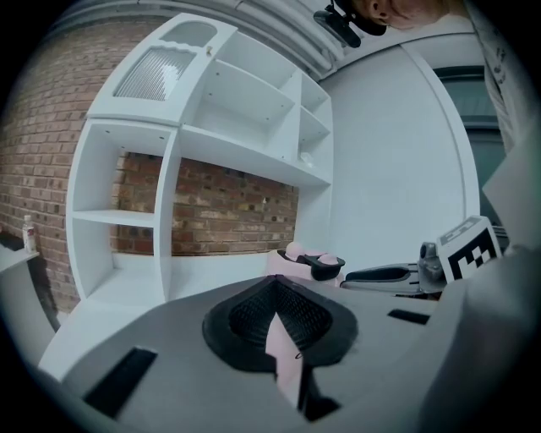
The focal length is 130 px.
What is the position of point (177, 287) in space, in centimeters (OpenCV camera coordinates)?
(-34.2, 26.6, 35.8)

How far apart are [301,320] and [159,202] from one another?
34.5cm

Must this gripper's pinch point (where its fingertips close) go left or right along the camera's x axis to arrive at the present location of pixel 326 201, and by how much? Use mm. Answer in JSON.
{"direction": "right", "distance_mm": 281}

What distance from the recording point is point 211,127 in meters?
0.49

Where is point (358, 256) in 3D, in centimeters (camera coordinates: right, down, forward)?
(58.6, 28.8, 74.5)

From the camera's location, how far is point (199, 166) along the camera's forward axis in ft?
1.76

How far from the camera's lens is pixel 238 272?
0.57 m

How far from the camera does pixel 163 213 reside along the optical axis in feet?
0.89

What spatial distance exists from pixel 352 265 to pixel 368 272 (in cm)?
79.3

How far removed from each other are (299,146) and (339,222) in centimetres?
62.1

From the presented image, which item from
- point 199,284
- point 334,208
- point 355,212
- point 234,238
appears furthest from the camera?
point 334,208

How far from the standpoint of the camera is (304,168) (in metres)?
0.50

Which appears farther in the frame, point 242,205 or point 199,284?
point 242,205

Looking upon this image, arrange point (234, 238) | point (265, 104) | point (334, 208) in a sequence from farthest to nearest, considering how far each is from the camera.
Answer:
1. point (334, 208)
2. point (234, 238)
3. point (265, 104)

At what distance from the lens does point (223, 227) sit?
0.63 m

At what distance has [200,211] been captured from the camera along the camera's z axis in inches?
22.03

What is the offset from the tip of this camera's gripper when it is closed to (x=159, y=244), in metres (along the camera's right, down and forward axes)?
(-0.279, 0.020, 0.133)

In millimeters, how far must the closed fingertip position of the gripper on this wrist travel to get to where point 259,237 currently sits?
660

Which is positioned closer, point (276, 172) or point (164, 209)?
point (164, 209)

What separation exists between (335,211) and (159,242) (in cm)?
101.9

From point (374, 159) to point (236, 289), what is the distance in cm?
103.7

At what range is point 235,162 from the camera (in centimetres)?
49.3

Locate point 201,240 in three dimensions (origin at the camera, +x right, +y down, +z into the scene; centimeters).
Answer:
(-34.3, 12.9, 56.7)

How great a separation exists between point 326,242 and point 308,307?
619 millimetres

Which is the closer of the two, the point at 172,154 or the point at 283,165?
the point at 172,154

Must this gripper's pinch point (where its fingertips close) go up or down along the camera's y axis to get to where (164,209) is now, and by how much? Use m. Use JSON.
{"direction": "up", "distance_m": 0.066}

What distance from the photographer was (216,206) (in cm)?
60.3
